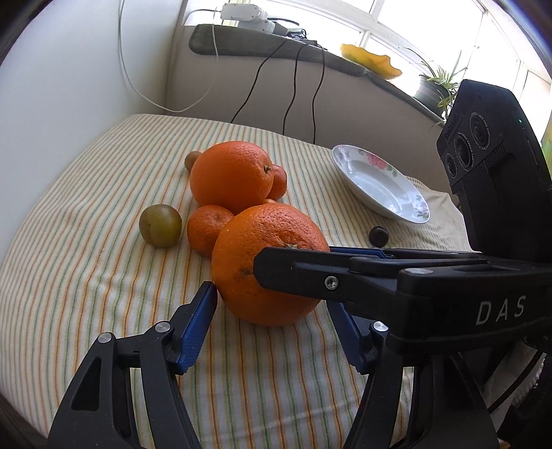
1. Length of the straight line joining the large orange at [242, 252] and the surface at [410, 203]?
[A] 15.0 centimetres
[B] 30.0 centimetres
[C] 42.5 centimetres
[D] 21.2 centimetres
[B]
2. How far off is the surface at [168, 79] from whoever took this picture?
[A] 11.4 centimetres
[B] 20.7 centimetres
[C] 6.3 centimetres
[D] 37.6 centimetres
[D]
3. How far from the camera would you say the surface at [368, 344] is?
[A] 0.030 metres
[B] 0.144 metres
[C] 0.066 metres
[C]
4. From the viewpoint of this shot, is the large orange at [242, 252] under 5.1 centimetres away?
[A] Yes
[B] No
[B]
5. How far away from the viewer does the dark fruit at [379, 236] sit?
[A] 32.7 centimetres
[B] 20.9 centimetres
[B]
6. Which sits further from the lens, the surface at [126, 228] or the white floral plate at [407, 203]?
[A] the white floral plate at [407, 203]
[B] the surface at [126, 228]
[A]
